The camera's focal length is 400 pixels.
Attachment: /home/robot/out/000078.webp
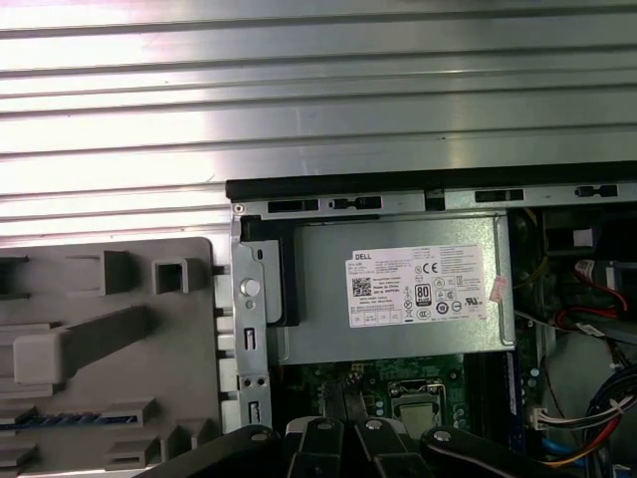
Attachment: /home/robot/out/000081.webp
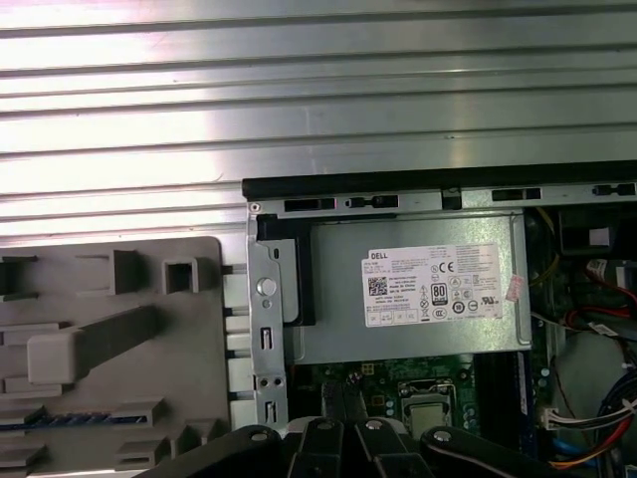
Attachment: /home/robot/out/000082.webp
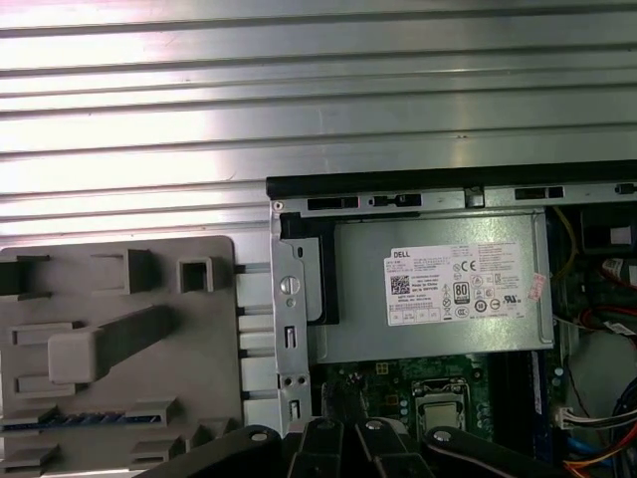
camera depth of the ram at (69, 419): 13.7 in.
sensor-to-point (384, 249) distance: 8.6 in.
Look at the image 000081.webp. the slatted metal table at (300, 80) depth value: 14.9 in.
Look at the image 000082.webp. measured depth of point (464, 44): 15.0 in.
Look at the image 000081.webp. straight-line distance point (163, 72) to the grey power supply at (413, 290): 12.6 in.
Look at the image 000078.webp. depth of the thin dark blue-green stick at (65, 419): 13.7 in.
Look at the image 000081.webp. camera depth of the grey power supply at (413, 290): 8.6 in.
